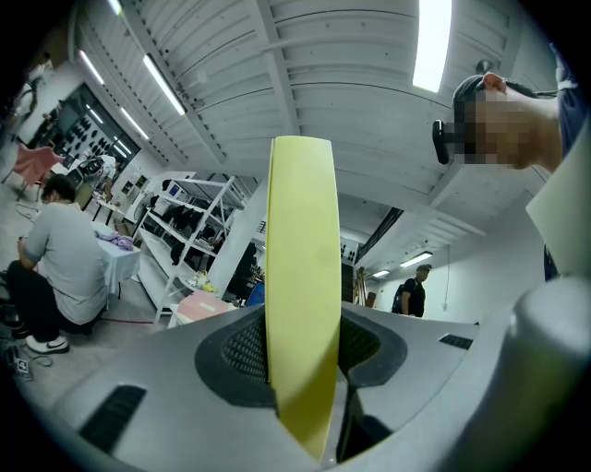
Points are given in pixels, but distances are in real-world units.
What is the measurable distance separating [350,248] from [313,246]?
8.366 m

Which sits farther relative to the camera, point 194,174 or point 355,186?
point 194,174

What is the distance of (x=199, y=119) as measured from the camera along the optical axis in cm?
180.6

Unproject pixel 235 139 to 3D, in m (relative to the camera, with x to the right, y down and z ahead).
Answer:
(-1.141, -1.766, 2.166)

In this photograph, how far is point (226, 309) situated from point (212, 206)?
1247mm

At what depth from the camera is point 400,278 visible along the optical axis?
4.096m

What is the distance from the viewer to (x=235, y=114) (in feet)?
5.405

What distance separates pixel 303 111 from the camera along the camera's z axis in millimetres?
1362

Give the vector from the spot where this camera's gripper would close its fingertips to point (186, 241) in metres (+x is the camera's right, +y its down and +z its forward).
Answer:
(-1.260, 0.031, 1.242)

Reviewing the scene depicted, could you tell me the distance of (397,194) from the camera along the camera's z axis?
5.684 feet

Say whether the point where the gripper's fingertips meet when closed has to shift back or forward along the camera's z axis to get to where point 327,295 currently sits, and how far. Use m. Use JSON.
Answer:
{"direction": "back", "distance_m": 0.023}

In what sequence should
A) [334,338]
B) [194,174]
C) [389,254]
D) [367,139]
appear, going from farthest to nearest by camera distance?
[194,174] → [389,254] → [367,139] → [334,338]

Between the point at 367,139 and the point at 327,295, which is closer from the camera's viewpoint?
the point at 327,295

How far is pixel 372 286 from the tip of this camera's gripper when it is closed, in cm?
688.3

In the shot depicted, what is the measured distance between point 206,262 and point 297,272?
3.805m

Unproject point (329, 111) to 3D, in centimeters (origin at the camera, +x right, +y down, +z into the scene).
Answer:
(36.9, -140.8, 125.3)

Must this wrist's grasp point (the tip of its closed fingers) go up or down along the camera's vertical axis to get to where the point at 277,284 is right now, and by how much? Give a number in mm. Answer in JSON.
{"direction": "up", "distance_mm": 21}

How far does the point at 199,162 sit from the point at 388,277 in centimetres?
786.6

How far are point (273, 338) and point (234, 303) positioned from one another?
1.134 m

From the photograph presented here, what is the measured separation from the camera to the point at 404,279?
3.837 meters

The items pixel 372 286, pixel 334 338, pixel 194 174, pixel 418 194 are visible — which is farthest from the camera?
pixel 372 286

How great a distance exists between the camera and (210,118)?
178.7 cm

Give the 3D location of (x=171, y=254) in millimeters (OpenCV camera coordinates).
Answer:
(-1416, 230, 1255)

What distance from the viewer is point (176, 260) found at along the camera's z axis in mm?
1259

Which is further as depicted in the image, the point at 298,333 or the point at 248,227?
the point at 248,227

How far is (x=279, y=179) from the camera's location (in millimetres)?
98

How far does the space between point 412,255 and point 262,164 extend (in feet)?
14.360
